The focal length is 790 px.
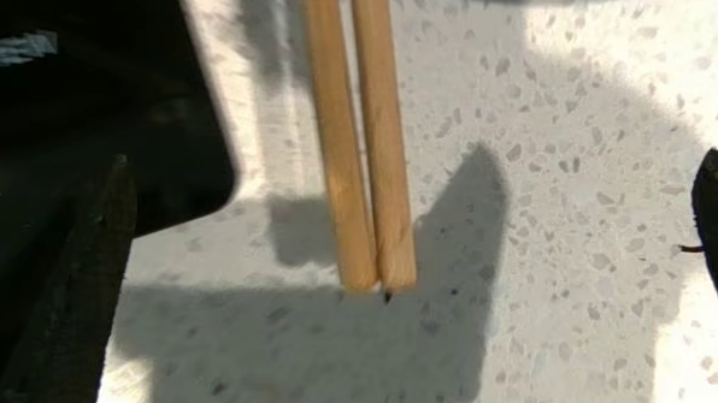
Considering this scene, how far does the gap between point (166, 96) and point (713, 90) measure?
128mm

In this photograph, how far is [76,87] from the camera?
15.9 centimetres

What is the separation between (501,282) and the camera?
7.13 inches

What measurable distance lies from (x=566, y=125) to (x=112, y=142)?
103 millimetres

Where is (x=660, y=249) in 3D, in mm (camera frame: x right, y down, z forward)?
(72, 12, 187)

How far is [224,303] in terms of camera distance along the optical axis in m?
0.171

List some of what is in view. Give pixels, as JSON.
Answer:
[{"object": "chopsticks", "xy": [376, 58]}]

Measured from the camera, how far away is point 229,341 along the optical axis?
0.171m

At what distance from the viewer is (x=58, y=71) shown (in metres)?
0.159

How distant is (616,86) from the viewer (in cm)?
18.8

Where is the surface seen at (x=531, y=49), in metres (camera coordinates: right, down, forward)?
(0.040, -0.036, 0.186)

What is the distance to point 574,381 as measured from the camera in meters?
0.182

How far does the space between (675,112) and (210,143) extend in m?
0.110

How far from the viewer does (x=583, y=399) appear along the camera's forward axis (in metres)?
0.183

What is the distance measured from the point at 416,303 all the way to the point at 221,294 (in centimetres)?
4.4
